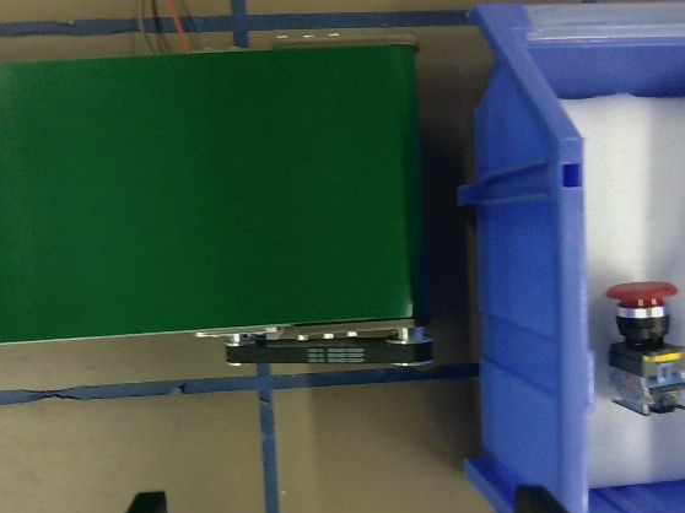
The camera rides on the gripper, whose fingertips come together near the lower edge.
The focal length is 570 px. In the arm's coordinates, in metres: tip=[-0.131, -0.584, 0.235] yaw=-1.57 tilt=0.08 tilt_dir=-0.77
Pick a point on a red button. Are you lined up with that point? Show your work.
Red button: at (642, 344)
Where the gripper would land: (296, 368)
Error right in the image ≈ 0.214 m
Error up in the image ≈ 0.018 m
Image right, in the arm's axes = (cos(yaw), sin(yaw)) = (cos(-1.57), sin(-1.57)) = (0.001, -1.000)
Image up, in the arm's axes = (-sin(yaw), cos(yaw)) = (1.000, 0.001)
Move = error right × image right + error up × image up = 0.214 × (0.001, -1.000) + 0.018 × (1.000, 0.001) = (0.018, -0.214) m
Goal = tip + move = (-0.131, -0.584) + (0.018, -0.214) = (-0.113, -0.798) m
Distance to move = √(0.018² + (-0.214)²) = 0.215 m
Lined up (within 0.02 m)? 0.215 ≥ 0.02, so no
